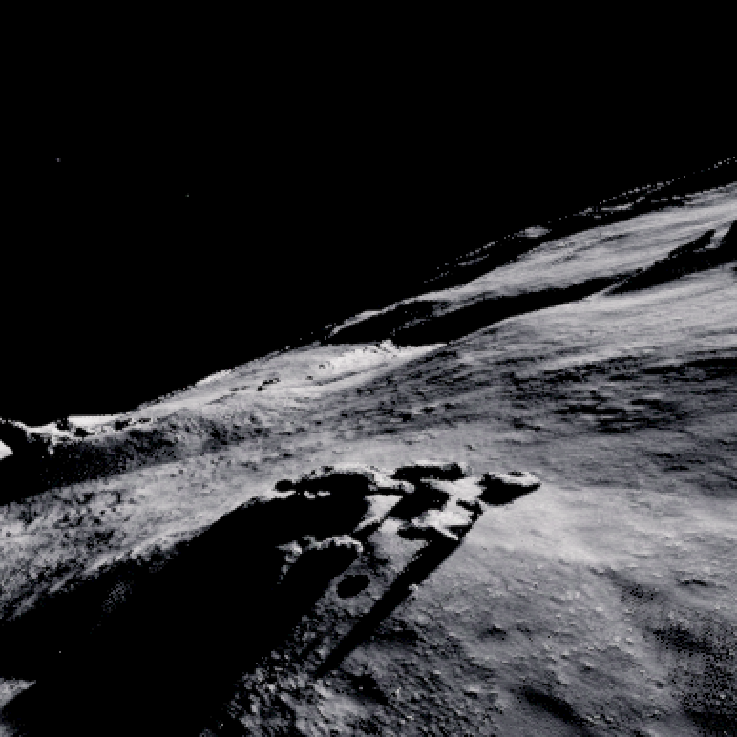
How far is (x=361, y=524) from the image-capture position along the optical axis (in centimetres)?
1266

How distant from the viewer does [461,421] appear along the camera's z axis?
20.5 meters

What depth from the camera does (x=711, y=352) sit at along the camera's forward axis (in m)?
18.6

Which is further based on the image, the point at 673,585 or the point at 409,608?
the point at 409,608

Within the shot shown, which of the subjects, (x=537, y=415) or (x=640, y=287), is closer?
(x=537, y=415)

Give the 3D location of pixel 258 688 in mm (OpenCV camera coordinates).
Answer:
(-1630, 4750, 8552)

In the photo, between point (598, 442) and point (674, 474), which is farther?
point (598, 442)

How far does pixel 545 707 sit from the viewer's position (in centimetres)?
746

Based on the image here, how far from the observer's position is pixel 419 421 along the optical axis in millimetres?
22542

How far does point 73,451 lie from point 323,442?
2344cm

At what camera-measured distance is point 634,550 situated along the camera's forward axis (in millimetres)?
9839

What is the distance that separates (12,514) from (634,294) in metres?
38.6

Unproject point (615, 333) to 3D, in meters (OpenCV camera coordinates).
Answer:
(9.71, -1.23, 25.64)

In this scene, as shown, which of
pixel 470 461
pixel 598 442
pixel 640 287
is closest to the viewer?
pixel 598 442

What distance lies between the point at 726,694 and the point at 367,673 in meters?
4.38

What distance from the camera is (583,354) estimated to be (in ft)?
78.2

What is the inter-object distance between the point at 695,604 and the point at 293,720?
5617 mm

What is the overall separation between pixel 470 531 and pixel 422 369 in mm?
22218

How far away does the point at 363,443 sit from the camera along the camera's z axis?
72.3 ft

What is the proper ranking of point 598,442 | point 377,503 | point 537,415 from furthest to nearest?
point 537,415 → point 598,442 → point 377,503

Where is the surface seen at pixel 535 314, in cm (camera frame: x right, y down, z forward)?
(1051, -323, 4089)

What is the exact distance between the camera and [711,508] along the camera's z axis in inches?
421

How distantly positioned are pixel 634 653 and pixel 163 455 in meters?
32.5
